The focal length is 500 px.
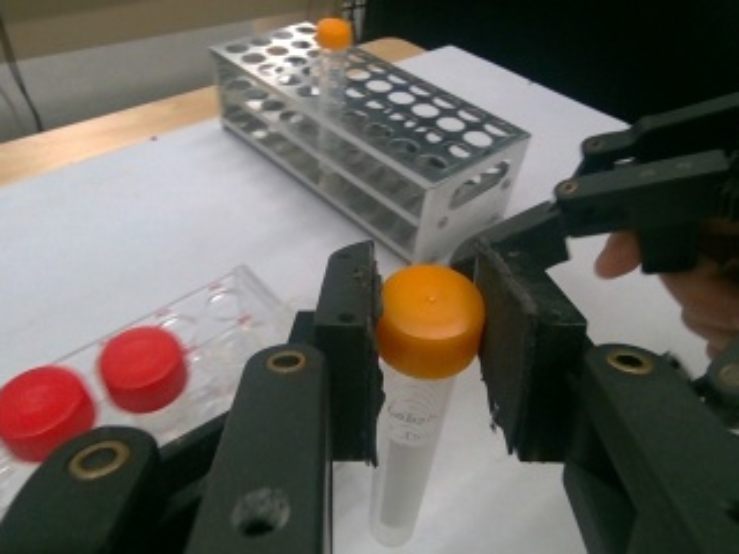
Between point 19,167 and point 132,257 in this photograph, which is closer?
point 132,257

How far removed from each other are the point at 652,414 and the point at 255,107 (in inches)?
15.33

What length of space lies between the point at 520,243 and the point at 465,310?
7.8 centimetres

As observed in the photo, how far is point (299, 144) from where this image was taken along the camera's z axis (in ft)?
1.217

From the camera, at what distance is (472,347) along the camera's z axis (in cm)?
9.9

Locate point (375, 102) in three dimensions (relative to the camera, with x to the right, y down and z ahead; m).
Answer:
(0.004, -0.123, 0.353)

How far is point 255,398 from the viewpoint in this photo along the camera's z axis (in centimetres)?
6.5

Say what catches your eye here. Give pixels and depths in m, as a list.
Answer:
- orange cap (430, 317): 0.098 m

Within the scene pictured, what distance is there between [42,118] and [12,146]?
1.565 metres

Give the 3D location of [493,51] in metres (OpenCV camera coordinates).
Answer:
(0.310, -0.565, 1.247)

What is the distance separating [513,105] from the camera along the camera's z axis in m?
0.533

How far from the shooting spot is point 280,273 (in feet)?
1.077

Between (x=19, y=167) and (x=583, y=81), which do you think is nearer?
(x=19, y=167)

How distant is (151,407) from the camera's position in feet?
0.411

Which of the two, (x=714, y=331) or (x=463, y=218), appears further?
(x=463, y=218)

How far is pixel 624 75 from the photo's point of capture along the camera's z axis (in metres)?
1.020

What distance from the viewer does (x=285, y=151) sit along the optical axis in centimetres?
40.0

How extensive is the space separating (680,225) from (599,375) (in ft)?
0.399
